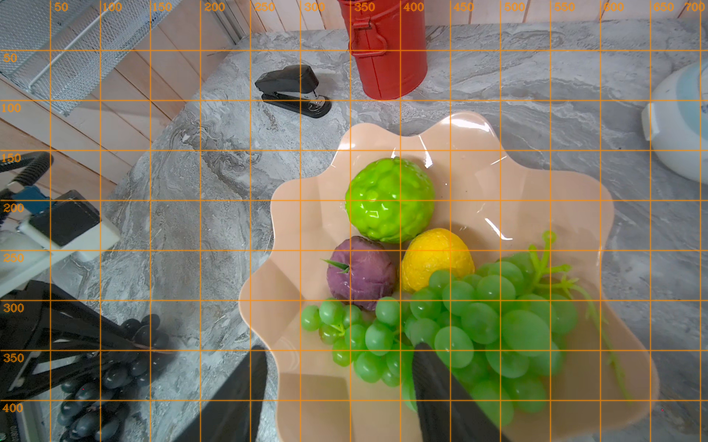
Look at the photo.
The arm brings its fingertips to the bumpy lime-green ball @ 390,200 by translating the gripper 40mm to the right, 17mm up and 102mm forward.
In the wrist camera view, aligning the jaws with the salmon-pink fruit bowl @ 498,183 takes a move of 129mm to the right and 22mm up.
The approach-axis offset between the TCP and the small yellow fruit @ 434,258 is 81mm.
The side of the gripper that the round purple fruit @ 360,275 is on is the right.
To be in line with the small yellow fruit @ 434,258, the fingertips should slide 70mm to the right.
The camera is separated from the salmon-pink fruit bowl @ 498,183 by 194mm.
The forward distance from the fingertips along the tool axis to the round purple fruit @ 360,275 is 84mm.
